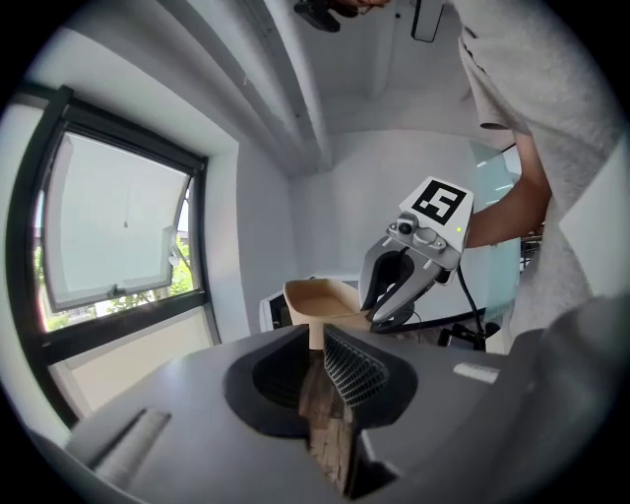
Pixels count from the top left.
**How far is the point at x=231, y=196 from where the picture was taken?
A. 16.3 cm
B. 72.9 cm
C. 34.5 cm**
B

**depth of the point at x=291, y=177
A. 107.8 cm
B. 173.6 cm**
B

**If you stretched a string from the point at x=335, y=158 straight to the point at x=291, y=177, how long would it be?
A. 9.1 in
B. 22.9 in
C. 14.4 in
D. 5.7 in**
B

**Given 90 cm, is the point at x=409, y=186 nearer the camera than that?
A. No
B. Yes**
A

